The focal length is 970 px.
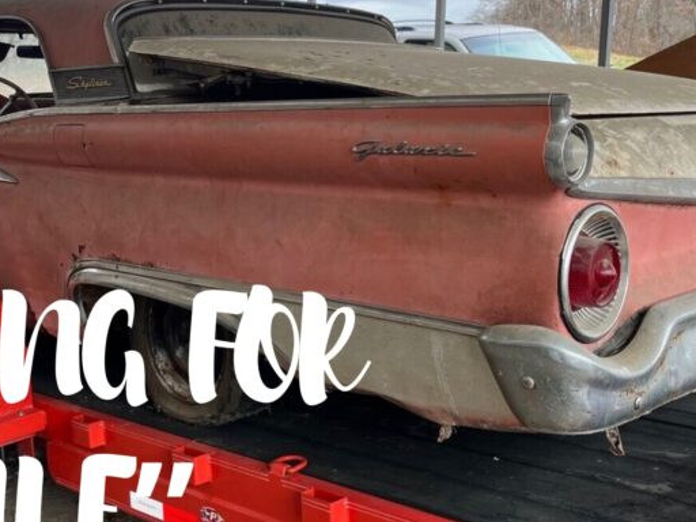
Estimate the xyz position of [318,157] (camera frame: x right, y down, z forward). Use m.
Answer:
(-0.07, -0.24, 2.22)

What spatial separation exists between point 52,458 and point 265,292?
1.19m

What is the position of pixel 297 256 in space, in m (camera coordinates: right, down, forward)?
(-0.12, -0.01, 2.34)

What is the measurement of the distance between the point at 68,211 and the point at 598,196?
163 centimetres

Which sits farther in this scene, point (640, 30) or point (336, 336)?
point (640, 30)

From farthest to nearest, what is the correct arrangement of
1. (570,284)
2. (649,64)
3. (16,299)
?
(649,64)
(16,299)
(570,284)

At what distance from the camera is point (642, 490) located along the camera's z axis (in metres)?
2.48

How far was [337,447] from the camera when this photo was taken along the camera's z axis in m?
2.80

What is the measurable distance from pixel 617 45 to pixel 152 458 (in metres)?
11.6

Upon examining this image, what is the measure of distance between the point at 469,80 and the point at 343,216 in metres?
0.53

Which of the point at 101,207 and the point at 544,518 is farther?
the point at 101,207

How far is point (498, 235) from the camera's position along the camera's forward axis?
201 cm

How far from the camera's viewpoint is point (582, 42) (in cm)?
1242

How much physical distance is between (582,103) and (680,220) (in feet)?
1.19

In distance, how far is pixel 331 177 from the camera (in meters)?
2.22

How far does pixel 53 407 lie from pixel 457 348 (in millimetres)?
1587

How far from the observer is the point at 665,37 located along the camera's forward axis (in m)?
12.1

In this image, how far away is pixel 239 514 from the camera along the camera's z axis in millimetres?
2561

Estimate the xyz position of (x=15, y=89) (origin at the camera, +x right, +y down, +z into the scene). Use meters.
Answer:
(-1.28, -0.66, 3.69)

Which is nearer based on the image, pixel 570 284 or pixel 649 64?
pixel 570 284

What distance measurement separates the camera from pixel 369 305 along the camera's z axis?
7.30 ft

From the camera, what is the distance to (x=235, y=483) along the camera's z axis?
8.42 ft

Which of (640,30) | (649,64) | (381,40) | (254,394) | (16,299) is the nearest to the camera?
(254,394)
